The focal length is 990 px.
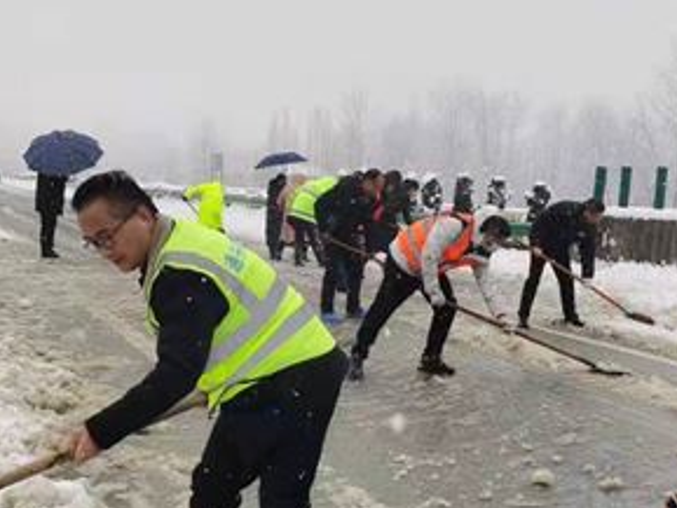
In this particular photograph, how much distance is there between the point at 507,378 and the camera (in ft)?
27.9

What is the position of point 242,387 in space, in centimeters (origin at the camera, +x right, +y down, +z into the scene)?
(-32, 46, 342)

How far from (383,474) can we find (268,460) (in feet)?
8.22

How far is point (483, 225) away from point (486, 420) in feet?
7.00

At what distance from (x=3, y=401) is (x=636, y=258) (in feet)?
48.0

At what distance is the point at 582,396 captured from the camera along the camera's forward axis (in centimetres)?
777

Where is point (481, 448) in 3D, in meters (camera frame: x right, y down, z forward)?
(0.93, 1.28, 6.34)

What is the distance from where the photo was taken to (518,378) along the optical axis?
851cm

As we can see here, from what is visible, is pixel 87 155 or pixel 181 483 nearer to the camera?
pixel 181 483

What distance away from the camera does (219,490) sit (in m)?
3.68

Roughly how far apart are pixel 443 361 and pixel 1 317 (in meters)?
4.64

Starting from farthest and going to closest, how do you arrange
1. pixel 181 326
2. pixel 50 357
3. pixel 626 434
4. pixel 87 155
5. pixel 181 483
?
1. pixel 87 155
2. pixel 50 357
3. pixel 626 434
4. pixel 181 483
5. pixel 181 326

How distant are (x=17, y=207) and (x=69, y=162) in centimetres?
2556

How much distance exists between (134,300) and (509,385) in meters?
5.57

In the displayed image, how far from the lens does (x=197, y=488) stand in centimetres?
374

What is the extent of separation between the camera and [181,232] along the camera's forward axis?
3.40 meters

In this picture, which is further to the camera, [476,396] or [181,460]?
[476,396]

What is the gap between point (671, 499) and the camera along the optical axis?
9.94 feet

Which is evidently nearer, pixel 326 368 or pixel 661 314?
pixel 326 368

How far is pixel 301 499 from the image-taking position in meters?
3.41

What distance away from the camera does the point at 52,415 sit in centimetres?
675

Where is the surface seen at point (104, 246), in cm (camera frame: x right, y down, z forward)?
(-74, -2, 334)

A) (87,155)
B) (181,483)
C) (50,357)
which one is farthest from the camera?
(87,155)
